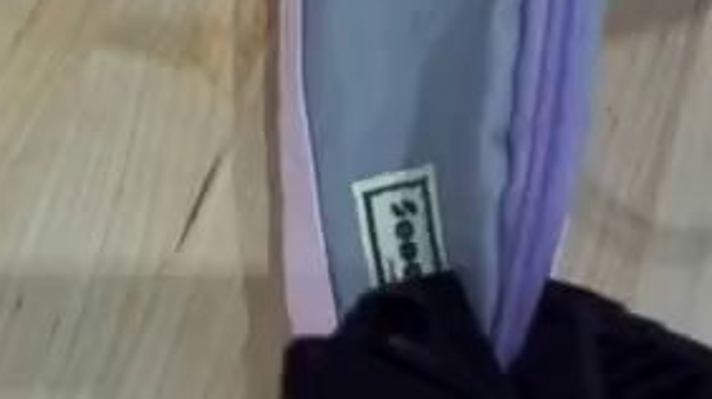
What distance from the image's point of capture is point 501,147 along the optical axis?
19.1cm

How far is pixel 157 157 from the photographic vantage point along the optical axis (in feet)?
0.855

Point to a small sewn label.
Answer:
(395,236)

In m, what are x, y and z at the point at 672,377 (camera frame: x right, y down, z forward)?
(0.049, 0.028, 0.148)

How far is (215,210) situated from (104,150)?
36 millimetres

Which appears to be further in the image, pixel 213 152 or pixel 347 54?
pixel 213 152

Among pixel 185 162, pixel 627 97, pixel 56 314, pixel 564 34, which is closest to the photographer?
pixel 564 34

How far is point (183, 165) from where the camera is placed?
10.33 inches

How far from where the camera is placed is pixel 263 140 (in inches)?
10.70

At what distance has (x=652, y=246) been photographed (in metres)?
0.303

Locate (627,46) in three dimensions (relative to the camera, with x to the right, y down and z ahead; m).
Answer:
(0.089, -0.051, 0.319)

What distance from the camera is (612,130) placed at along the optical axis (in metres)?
0.309

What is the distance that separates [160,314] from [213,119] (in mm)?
60

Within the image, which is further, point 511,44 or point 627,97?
point 627,97

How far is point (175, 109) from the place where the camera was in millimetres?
266

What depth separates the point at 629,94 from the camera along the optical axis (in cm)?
31.5

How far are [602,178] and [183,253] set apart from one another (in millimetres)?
137
